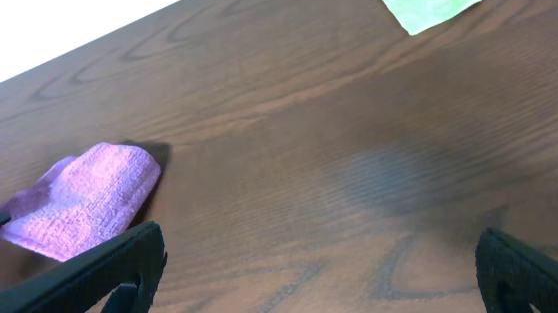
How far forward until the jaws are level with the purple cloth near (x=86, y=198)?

Around 22.5 centimetres

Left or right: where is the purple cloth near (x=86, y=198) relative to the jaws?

Left

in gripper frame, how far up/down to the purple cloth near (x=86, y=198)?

Down: 14.8 centimetres

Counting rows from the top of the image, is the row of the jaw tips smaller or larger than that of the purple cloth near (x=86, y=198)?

Larger

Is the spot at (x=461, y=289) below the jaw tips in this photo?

Yes

